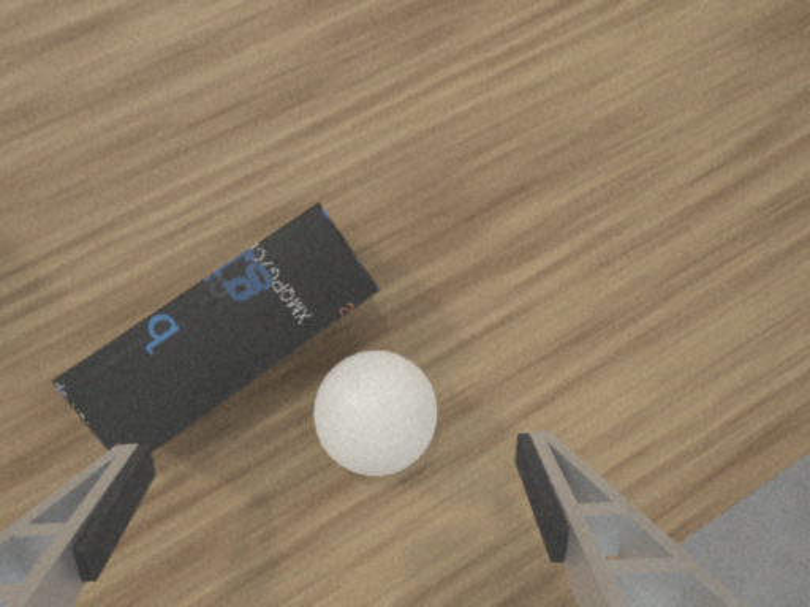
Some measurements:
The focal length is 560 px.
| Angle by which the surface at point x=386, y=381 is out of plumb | 51 deg |
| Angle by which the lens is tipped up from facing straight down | 11 deg |
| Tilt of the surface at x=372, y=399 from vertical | 65 deg |
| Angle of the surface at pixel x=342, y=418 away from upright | 51 deg |
